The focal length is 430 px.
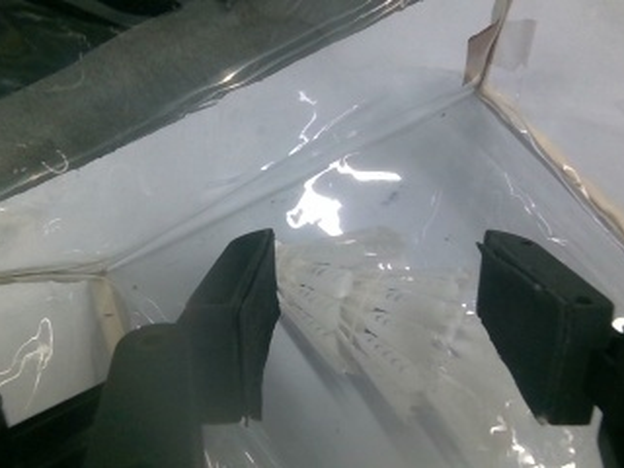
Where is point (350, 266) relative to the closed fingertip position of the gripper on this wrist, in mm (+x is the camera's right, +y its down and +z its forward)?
(3, 10, 105)

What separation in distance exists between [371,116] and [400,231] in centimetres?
7.7

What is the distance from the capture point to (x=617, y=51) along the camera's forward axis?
24.7 cm

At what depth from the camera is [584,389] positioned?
0.225 ft

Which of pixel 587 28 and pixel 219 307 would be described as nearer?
pixel 219 307

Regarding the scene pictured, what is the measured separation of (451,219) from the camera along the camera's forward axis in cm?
21.8

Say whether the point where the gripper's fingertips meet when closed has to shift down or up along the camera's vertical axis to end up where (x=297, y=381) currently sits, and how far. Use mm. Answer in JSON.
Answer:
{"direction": "down", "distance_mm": 62}

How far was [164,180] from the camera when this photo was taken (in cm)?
25.4

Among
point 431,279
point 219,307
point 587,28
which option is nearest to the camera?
point 219,307

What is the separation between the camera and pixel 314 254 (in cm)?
22.1

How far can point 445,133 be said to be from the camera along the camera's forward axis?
9.45 inches

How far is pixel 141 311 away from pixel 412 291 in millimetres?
137

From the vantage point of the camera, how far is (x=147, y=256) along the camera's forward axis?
23.5cm

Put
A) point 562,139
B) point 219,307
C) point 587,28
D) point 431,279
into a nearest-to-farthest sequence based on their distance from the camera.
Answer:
point 219,307 < point 431,279 < point 562,139 < point 587,28

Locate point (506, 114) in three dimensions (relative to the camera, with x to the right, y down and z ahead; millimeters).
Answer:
(113, -70, 240)

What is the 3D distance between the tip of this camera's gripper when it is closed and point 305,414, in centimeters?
11.1

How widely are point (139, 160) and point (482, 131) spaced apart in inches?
8.03

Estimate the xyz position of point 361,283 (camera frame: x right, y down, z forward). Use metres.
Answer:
(0.025, 0.025, 0.212)

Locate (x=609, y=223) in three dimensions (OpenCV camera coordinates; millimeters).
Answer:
(152, -5, 205)

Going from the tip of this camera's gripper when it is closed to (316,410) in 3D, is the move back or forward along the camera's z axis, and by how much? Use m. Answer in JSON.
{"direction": "forward", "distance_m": 0.080}

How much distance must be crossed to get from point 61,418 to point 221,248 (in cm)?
16.8

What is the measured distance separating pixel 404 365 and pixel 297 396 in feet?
0.168

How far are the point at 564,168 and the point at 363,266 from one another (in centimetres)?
12.2

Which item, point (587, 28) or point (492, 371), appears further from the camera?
point (587, 28)

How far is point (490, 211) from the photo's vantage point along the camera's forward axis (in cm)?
21.7

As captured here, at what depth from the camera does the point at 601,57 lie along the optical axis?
247 millimetres

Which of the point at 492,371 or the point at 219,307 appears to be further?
the point at 492,371
